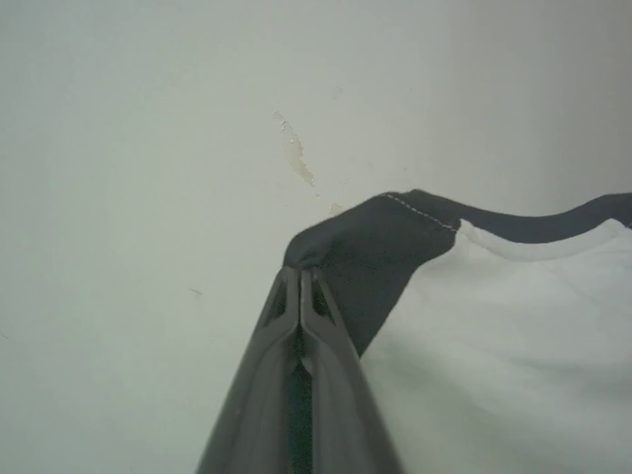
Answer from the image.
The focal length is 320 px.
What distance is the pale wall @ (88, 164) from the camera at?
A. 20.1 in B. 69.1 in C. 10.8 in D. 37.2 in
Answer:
C
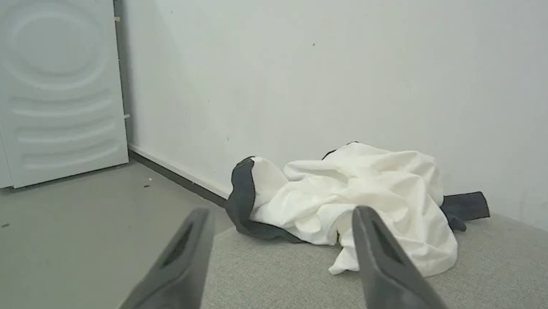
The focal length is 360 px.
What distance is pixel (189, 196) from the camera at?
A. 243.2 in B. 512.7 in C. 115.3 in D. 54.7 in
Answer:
D
